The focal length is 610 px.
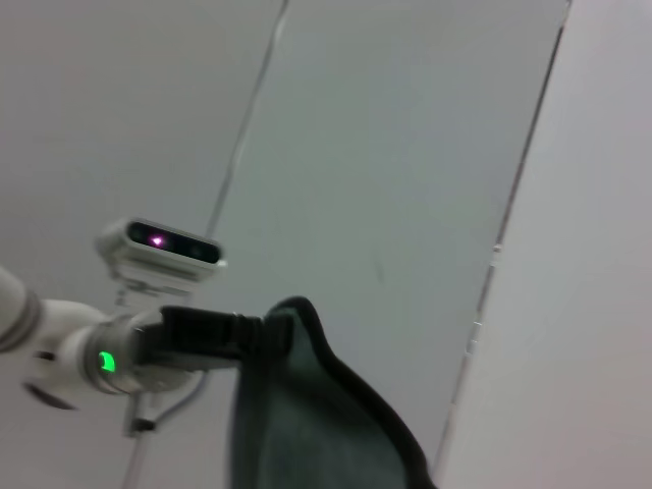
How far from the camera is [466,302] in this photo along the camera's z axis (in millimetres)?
900

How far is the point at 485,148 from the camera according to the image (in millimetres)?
919

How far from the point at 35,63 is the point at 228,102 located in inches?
8.83

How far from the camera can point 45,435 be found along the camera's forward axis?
0.716 meters

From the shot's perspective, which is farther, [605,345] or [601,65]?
[601,65]

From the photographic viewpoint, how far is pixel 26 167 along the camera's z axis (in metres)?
0.716

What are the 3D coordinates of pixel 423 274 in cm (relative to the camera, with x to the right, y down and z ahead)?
(12.8, 4.1, 87.7)

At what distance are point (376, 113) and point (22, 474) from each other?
0.626 metres

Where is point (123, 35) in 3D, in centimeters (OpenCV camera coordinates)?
(-25.3, -25.5, 75.3)

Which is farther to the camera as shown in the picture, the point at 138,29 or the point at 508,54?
the point at 508,54

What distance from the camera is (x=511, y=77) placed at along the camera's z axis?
937 millimetres

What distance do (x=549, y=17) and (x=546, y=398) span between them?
57.9 centimetres

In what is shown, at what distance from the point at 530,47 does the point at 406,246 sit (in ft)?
1.213

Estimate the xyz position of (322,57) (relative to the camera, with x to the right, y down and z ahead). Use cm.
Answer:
(-1.4, -25.5, 83.8)

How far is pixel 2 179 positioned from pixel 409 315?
0.536 m

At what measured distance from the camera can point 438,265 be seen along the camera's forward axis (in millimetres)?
885

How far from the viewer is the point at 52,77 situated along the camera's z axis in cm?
72.5

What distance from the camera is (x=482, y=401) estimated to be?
86.5cm

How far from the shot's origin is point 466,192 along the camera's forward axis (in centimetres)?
90.6
